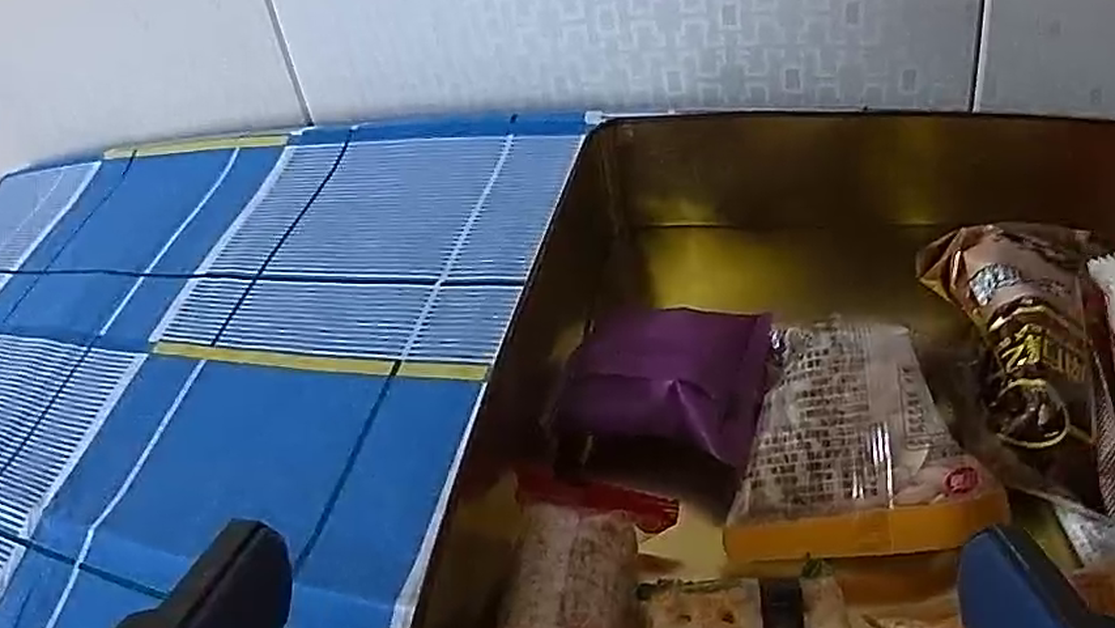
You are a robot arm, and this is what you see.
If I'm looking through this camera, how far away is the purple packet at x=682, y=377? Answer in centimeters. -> 21.9
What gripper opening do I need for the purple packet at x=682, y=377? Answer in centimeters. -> 3.9
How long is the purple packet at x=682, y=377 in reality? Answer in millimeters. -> 60
